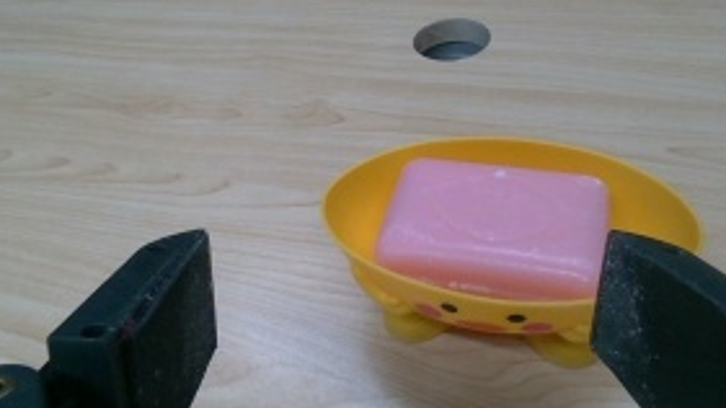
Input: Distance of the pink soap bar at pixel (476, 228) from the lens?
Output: 19.2 centimeters
